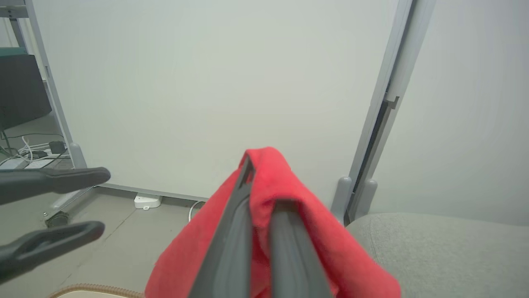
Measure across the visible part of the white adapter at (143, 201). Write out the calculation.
Real size ≈ 10.2 cm
Edges: (134, 200), (160, 204)
Size in the image = √((160 − 134)² + (204 − 200)²) = 26 px
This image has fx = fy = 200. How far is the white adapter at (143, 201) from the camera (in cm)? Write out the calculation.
Distance from the camera = focal length × real size ÷ size in the image = 200 × 10.2 ÷ 26 = 78.5 cm
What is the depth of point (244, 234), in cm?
6.0
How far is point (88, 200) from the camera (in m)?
0.795
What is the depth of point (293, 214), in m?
0.068
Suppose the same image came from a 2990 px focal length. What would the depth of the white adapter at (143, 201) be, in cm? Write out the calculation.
Distance from the camera = focal length × real size ÷ size in the image = 2990 × 10.2 ÷ 26 = 1173.0 cm
